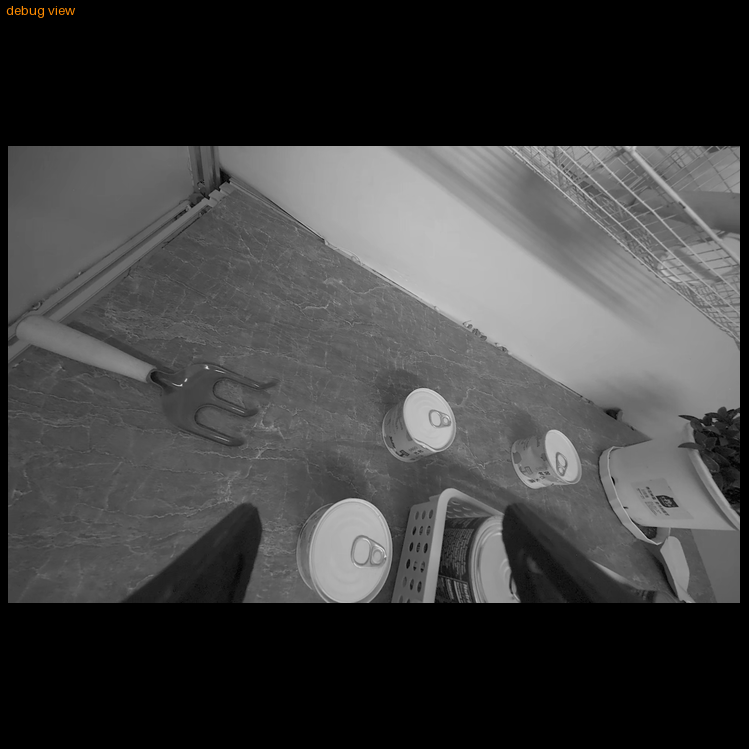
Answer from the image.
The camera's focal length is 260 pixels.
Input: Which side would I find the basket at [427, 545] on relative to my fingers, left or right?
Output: right
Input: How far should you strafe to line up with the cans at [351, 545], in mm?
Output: left 22
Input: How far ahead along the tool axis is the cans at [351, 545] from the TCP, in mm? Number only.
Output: 74
